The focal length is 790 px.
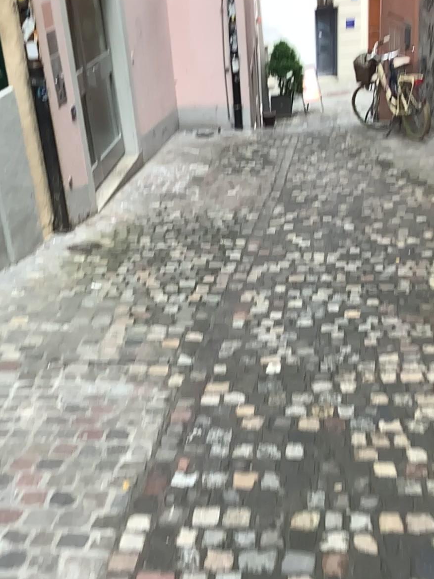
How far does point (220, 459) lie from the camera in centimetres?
279

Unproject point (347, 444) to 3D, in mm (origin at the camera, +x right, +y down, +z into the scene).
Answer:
(479, 566, 2867)

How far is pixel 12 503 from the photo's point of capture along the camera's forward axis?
103 inches

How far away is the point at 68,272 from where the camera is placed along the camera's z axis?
4821mm

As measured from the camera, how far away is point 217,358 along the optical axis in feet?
11.8

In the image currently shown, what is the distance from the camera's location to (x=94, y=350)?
12.2ft

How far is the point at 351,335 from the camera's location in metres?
3.74

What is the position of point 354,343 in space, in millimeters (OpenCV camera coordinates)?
(647, 253, 3658)

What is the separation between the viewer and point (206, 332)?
152 inches

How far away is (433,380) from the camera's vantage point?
3300 millimetres

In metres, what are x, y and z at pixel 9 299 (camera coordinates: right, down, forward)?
(-1.13, 0.05, 4.39)

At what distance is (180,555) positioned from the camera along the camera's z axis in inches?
92.2
